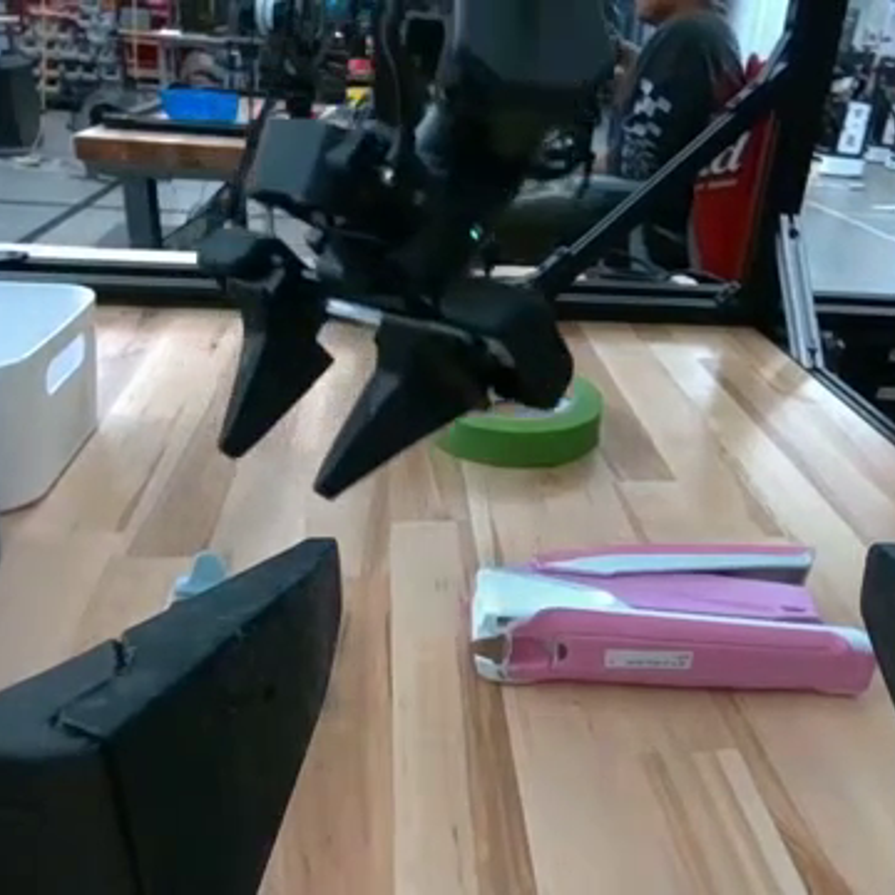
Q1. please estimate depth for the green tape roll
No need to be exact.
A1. Roughly 20 inches.

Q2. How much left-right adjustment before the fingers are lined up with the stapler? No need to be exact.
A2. Maybe 2 inches to the right.

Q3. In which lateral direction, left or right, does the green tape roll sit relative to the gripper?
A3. Going by the photo, left.

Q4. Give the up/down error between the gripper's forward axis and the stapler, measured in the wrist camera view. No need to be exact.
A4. Offset is 5 inches down.

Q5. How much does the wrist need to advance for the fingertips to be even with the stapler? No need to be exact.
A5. That'd be 8 inches.

